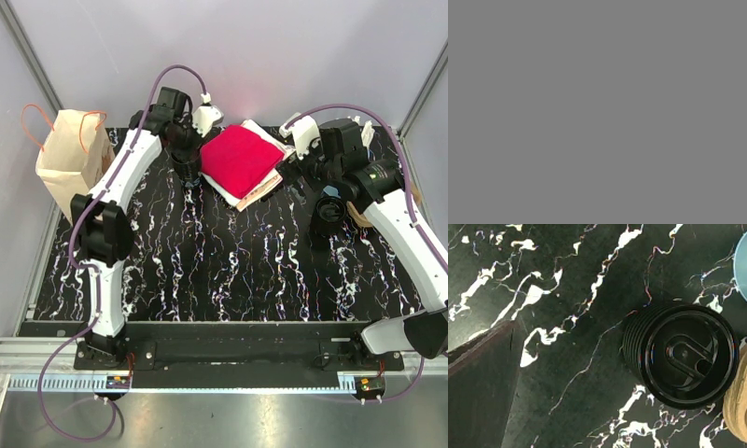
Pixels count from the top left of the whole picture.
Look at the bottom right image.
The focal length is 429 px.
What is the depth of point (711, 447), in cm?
46.6
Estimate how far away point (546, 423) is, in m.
0.413
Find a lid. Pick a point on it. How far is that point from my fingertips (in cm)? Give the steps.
Where the fingertips would meet: pixel (643, 331), depth ≈ 14.9 cm
Lid: pixel (683, 353), depth ≈ 38.0 cm
Ahead = object depth − fingertip depth = 38.0 − 14.9 = 23.1 cm
Right of the fingertips ≈ 3.2 cm
Down from the fingertips ≈ 5.0 cm
Straight-line distance = √(ahead² + right² + down²) = √(23.1² + 3.2² + 5.0²) = 23.9 cm
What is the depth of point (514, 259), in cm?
40.7
